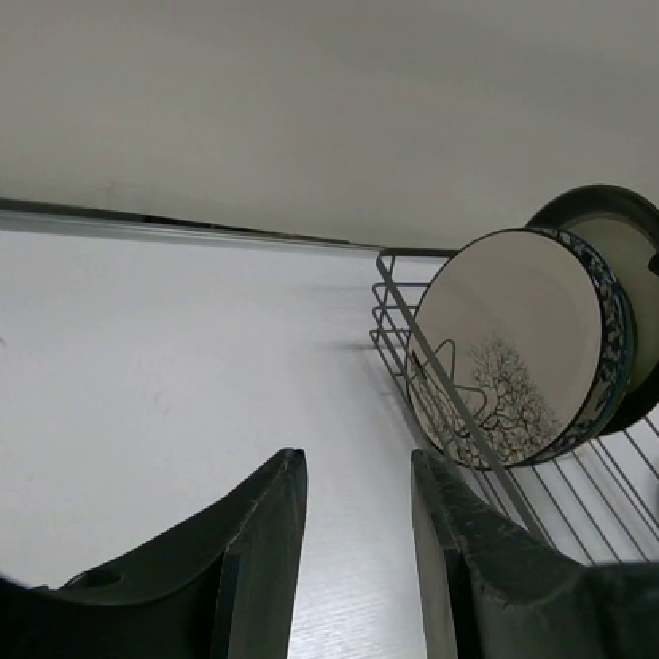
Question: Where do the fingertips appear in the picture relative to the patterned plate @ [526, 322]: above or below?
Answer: below

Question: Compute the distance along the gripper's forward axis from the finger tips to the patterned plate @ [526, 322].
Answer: 29.2 centimeters

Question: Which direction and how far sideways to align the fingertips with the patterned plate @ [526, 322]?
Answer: 12.9 centimeters to the right

